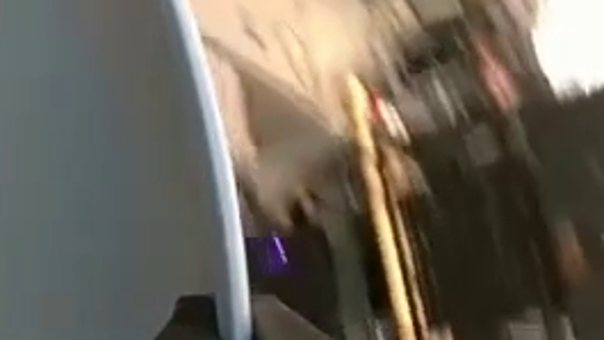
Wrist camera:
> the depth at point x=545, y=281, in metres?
2.765 metres
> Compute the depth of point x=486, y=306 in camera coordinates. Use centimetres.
277.0 centimetres
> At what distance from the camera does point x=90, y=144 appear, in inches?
4.7 inches
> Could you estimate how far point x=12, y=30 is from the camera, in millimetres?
126 millimetres
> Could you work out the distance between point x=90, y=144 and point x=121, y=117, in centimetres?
0.8 centimetres
